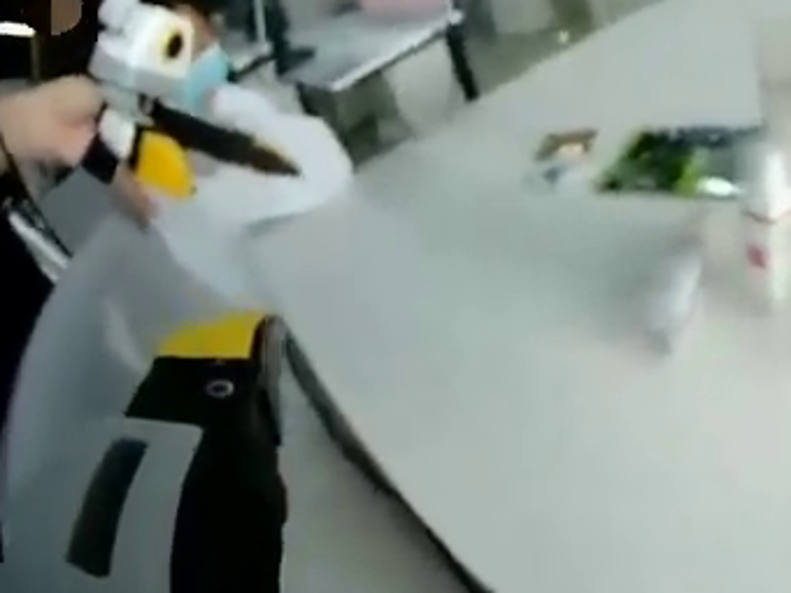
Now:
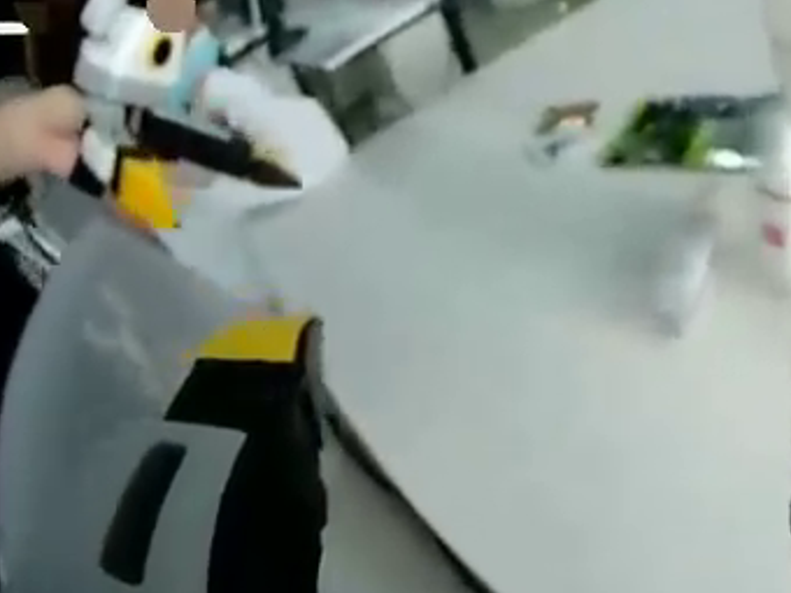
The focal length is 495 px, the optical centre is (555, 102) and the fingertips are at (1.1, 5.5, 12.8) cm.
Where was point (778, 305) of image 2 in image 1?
[761, 324]
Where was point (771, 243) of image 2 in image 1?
[753, 264]
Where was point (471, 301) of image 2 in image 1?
[469, 318]
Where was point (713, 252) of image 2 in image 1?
[701, 273]
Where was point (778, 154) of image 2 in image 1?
[760, 180]
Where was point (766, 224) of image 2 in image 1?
[750, 246]
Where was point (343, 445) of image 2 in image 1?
[344, 452]
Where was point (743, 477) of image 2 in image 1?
[731, 491]
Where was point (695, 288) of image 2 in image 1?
[684, 308]
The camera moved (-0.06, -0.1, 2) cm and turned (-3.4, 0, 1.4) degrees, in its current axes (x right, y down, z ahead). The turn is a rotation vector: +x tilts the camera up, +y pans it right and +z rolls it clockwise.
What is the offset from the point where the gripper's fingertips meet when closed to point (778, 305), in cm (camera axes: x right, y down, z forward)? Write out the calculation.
Match in image 1: (761, 324)
Lens distortion: too large to triangulate
Depth ≈ 25.3 cm
Right of the camera ≈ 13.1 cm
Down from the camera ≈ 12.0 cm
From the fingertips = (right, down, depth) - fingertips = (13.1, 12.0, 25.3) - (1.1, 5.5, 12.8) = (12.0, 6.5, 12.5) cm
Between the fingers? no
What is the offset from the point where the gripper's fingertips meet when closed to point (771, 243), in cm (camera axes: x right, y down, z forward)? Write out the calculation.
Match in image 1: (753, 264)
Lens distortion: significant, but it mostly cancels in the depth
Corrected for the turn = (753, 264) rotated by (3.4, 0, -1.4) degrees = (753, 227)
Parallax in x = 753 - 771 = -18 px
Pixels from centre = 753 - 555 = 198 px
Depth = (focal length · move right - pixels from centre · move ahead) / parallax = (495 · (-0.06) - 198 · 2) / (-18) = (-29.7 - 396) / (-18) = -425.7 / (-18) = 23.6 cm
Right of the camera ≈ 11.4 cm
Down from the camera ≈ 7.4 cm
From the fingertips = (right, down, depth) - fingertips = (11.4, 7.4, 23.6) - (1.1, 5.5, 12.8) = (10.3, 1.9, 10.8) cm
Between the fingers? no
